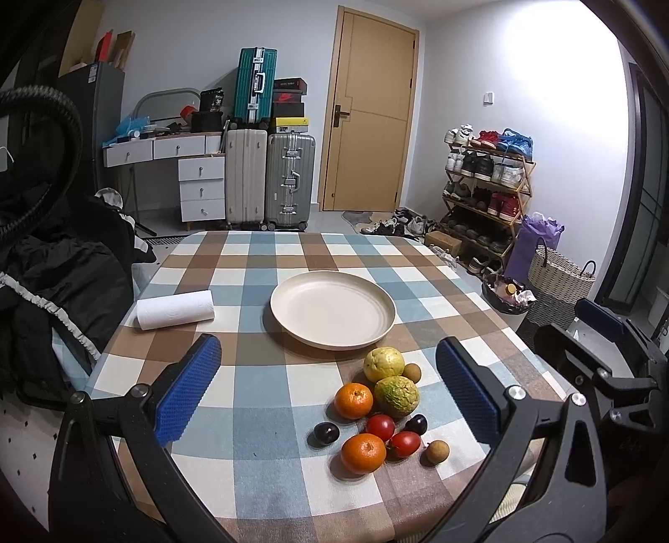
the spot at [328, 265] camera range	610 mm
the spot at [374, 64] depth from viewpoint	2029 mm
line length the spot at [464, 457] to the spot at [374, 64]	2930 mm
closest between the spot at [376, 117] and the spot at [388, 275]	the spot at [388, 275]
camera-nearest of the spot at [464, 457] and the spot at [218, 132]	the spot at [464, 457]
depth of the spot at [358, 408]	252 mm
